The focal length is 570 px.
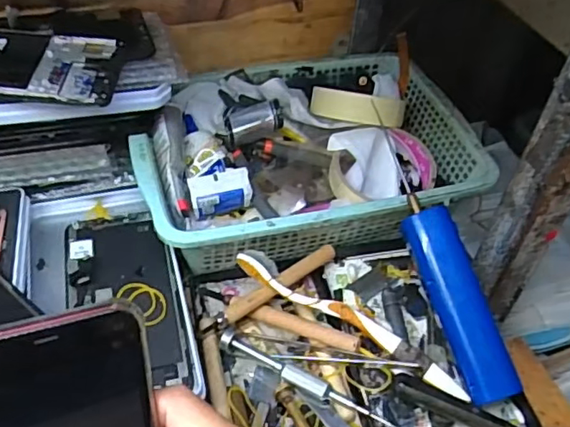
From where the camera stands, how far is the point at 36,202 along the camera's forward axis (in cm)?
44.0

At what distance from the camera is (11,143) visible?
1.379ft

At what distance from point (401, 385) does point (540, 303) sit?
0.263 metres

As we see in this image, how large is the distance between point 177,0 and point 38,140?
154 millimetres

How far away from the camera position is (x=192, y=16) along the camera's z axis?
46.6 centimetres

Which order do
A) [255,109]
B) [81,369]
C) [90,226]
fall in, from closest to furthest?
[81,369]
[90,226]
[255,109]

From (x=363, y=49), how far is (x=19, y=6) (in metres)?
0.292

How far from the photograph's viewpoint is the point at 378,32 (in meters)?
0.528

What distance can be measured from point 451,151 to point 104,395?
0.356m

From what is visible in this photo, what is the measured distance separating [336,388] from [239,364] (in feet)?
0.227

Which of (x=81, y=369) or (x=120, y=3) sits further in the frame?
(x=120, y=3)

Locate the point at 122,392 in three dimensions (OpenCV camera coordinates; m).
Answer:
(-0.067, 0.074, 0.235)

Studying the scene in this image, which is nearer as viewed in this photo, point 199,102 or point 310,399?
point 310,399

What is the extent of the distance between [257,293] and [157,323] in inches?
2.81

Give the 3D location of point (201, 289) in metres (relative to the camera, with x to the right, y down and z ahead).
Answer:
(-0.064, 0.058, 0.437)

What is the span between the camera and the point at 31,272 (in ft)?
1.293

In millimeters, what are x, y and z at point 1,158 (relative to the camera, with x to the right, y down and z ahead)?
(-214, -41, 432)

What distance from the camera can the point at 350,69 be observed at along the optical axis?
1.756 feet

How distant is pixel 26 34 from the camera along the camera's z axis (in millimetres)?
392

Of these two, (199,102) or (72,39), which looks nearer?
(72,39)

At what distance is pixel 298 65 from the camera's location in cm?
52.5

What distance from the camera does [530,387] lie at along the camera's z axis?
0.401 m

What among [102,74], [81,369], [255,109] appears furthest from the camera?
[255,109]
